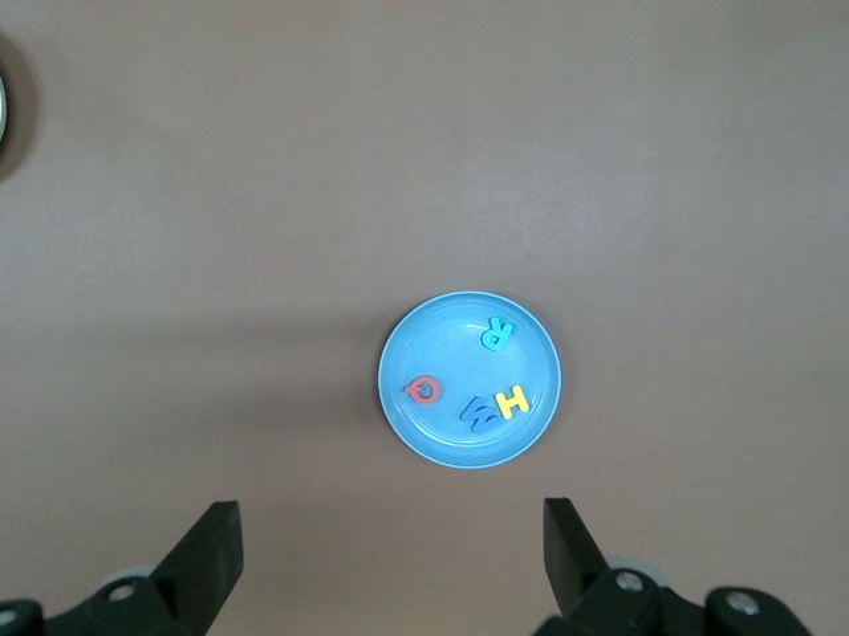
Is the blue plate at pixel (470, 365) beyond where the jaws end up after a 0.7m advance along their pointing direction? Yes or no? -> No.
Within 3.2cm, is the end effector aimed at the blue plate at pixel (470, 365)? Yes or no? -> No.
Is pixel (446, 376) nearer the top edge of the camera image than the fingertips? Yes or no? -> Yes.
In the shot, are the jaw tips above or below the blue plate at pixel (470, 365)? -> Below.
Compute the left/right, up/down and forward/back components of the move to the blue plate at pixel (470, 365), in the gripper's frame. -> 0.063m right, 0.038m down and 0.408m forward.
